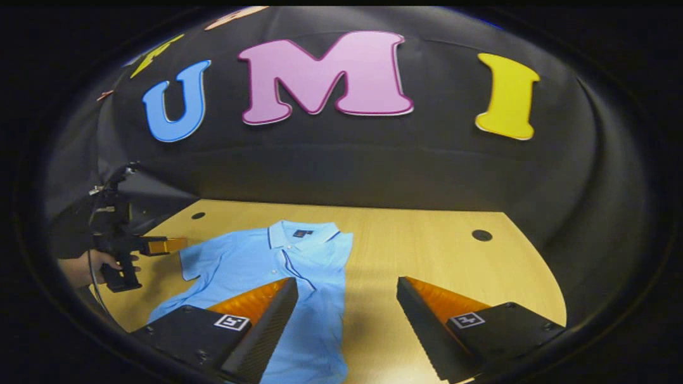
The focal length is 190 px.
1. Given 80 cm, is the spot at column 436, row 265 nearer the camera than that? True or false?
True.
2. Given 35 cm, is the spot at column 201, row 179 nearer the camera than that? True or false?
False.
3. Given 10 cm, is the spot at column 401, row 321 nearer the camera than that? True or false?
False.
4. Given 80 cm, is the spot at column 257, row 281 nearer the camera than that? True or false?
True.
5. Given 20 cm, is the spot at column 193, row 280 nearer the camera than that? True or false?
False.
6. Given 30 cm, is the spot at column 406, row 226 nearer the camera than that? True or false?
False.
